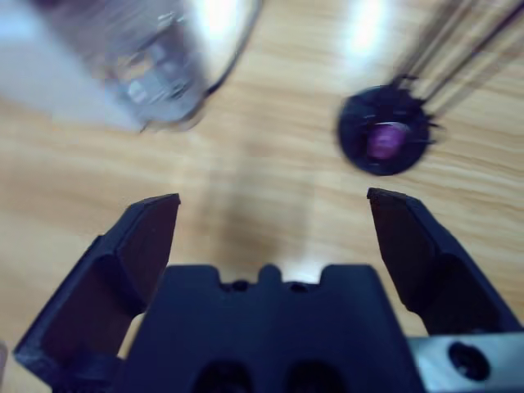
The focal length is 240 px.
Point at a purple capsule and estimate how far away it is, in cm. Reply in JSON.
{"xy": [386, 139], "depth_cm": 24.5}
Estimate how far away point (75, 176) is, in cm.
29.0
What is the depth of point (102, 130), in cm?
29.8
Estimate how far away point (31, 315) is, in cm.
26.3
